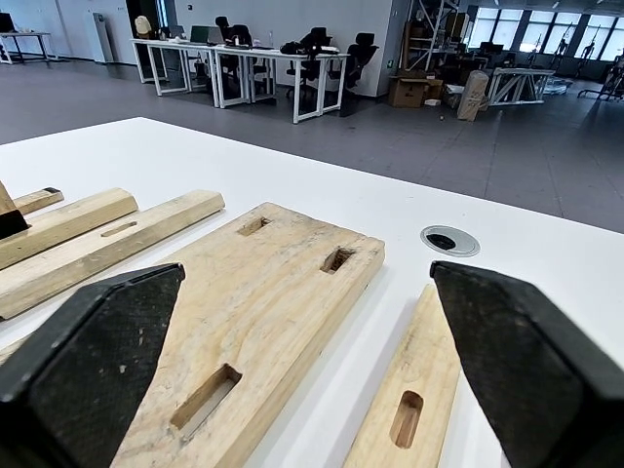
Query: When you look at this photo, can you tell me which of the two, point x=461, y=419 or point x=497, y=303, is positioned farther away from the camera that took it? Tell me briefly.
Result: Probably point x=461, y=419.
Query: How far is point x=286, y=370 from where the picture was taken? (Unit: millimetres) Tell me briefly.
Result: Its depth is about 157 millimeters.
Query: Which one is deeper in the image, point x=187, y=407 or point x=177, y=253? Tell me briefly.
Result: Point x=177, y=253, by depth.
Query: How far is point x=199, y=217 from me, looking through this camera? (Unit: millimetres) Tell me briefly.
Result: I'd say 318 millimeters.
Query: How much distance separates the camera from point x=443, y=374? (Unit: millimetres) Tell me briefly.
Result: Estimated at 164 millimeters.
